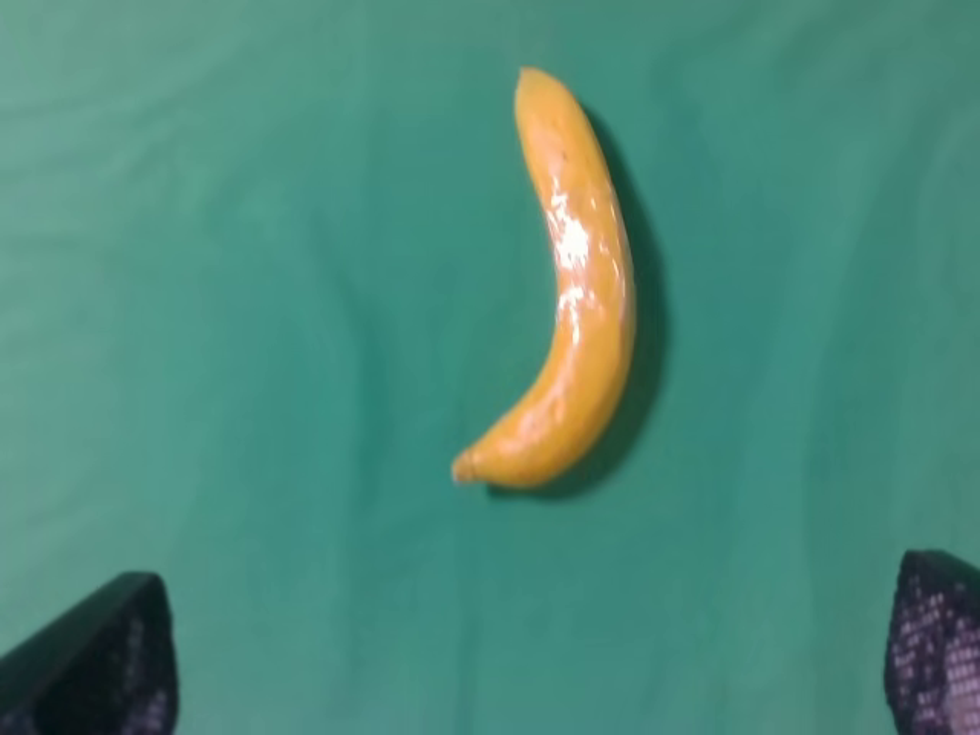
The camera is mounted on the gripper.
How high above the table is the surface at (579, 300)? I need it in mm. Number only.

28

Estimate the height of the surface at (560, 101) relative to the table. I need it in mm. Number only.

25

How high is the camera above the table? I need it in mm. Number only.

385

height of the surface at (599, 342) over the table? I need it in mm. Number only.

27

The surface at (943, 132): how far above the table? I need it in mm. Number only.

0

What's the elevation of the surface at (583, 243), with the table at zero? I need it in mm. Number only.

29

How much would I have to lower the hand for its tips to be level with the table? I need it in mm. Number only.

263

